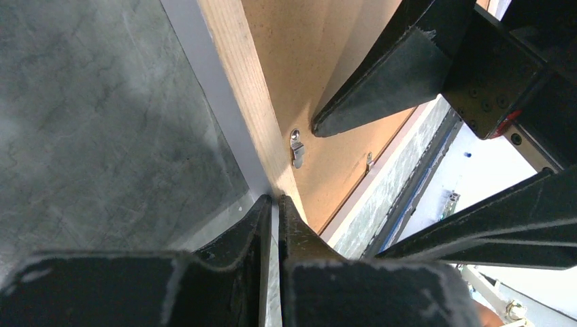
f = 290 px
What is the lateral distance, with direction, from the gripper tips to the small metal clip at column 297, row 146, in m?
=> Right by 0.011m.
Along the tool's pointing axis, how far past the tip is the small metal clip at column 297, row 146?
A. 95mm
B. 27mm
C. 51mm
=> B
